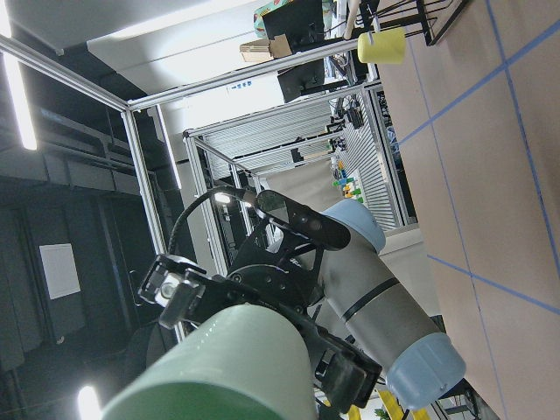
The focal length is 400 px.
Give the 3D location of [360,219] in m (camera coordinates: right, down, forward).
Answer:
(0.093, 0.012, 0.466)

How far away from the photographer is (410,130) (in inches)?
47.67

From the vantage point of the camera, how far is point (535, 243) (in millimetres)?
666

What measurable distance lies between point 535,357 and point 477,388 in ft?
1.74

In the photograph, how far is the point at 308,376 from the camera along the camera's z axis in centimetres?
14.2

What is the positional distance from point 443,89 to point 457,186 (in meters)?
0.23

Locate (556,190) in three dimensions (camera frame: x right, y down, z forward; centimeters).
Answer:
(39.1, -2.6, 57.0)

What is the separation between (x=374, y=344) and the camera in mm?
391

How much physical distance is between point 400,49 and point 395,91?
1.531 feet

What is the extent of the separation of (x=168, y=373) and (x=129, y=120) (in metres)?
1.51

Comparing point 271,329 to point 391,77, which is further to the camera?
point 391,77

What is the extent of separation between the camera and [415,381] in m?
0.37

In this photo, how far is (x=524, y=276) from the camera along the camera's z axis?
2.409 ft

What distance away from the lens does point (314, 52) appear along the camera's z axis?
131.9 centimetres

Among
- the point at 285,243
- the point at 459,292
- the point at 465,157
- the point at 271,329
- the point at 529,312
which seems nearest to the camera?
the point at 271,329

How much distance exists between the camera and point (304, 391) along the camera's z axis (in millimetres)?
127

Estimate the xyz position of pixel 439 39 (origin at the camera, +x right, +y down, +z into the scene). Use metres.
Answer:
(0.330, -0.349, 0.833)

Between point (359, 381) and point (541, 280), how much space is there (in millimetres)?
583

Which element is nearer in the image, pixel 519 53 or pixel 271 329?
pixel 271 329

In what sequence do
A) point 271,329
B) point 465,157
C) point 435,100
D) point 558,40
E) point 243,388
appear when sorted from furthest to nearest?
1. point 435,100
2. point 465,157
3. point 558,40
4. point 271,329
5. point 243,388

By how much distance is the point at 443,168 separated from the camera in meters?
1.02

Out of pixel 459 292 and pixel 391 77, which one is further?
pixel 391 77

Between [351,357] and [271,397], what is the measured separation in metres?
0.15
